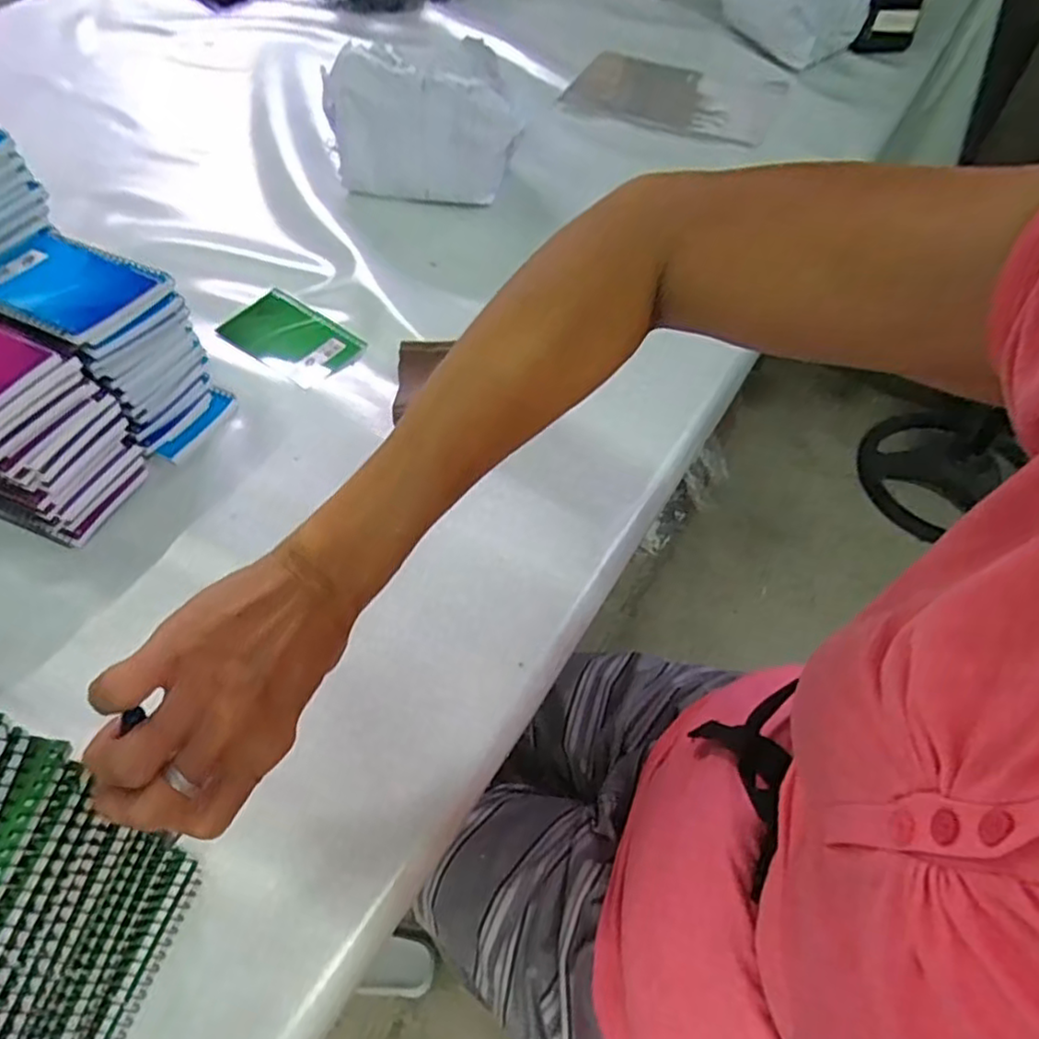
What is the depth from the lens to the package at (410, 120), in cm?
70.3
